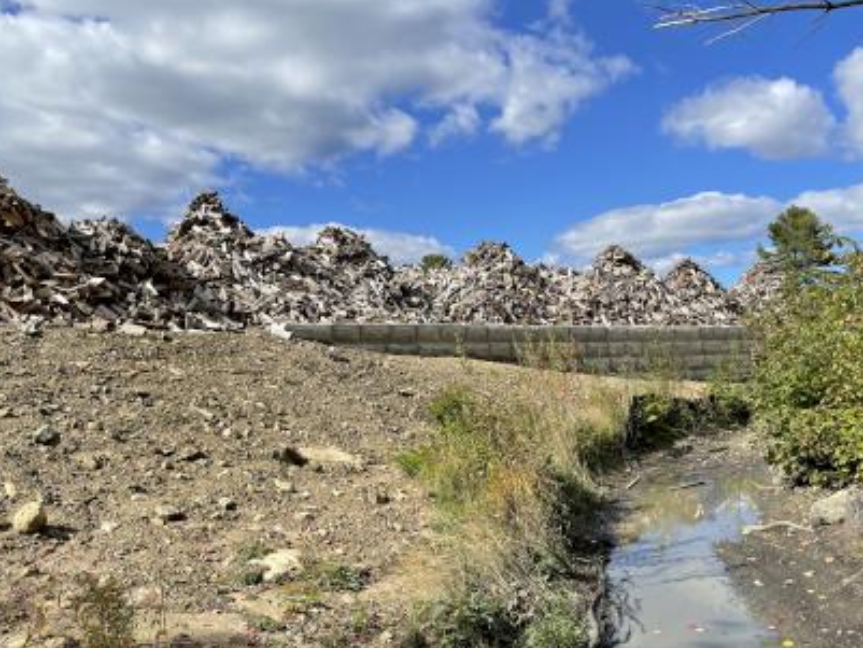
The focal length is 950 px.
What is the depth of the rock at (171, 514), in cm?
556.2
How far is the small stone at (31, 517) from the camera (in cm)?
509.0
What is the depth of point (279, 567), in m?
5.04
